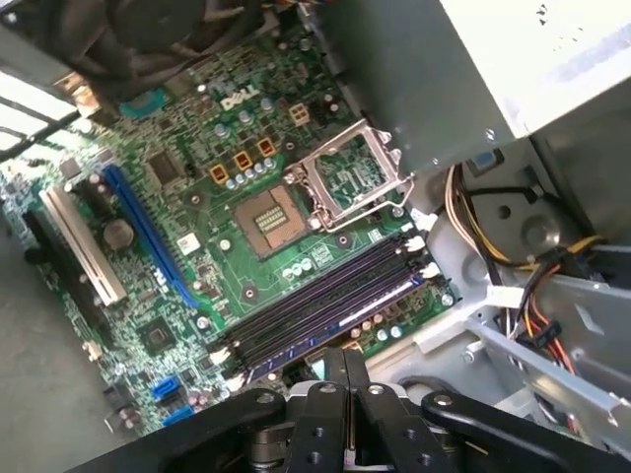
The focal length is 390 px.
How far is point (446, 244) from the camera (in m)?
0.285
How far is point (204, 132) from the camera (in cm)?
26.6
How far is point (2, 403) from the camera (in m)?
0.200
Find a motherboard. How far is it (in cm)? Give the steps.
Position in the image: (204, 266)
Edges: (65, 314), (397, 155)
Size in the image = √((397 - 65)² + (314 - 155)²) = 368 px
Real size ≈ 25.0 cm
Depth = focal length · real size / size in the image = 390 · 25.0 / 368 = 26.5 cm
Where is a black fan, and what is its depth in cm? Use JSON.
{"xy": [128, 46], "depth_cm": 17.7}
